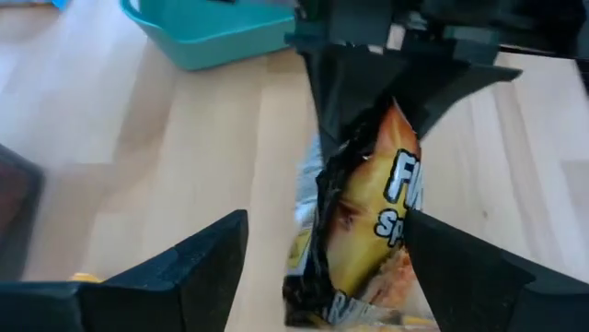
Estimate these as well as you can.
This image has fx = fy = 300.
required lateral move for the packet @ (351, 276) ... right
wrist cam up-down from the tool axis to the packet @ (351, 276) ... 22mm down
